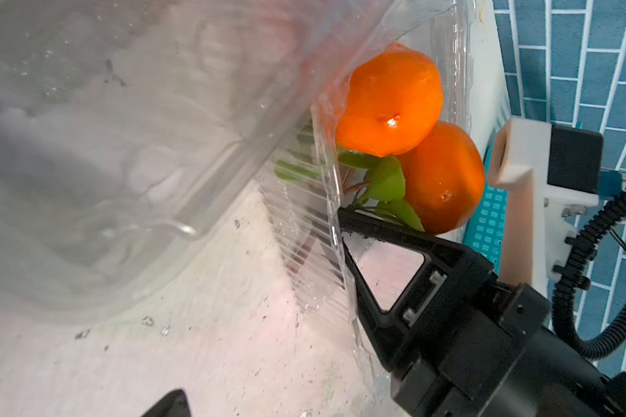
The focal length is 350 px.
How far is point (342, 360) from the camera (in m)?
0.275
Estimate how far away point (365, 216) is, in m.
0.192
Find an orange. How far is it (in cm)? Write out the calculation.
Location: (441, 166)
Endpoints: (407, 201), (479, 153)
Apparent span = sqrt((479 - 407)^2 + (201 - 153)^2) = 87 px
Real span: about 4.6 cm
Distance = focal length * real span / apparent span = 350 * 4.6 / 87 = 18.5 cm
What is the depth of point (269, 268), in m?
0.184
